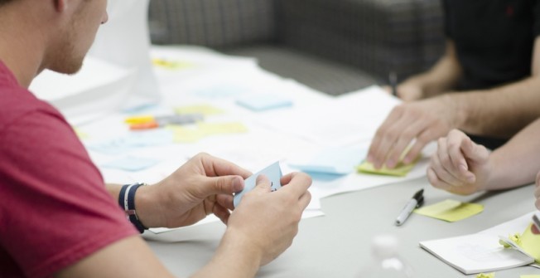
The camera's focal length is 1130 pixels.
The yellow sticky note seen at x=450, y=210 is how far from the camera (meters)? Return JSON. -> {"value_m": 1.516}
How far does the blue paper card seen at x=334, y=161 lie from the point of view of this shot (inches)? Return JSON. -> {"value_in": 65.9}
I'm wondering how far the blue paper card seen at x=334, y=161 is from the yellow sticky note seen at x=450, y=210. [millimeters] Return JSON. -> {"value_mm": 225}
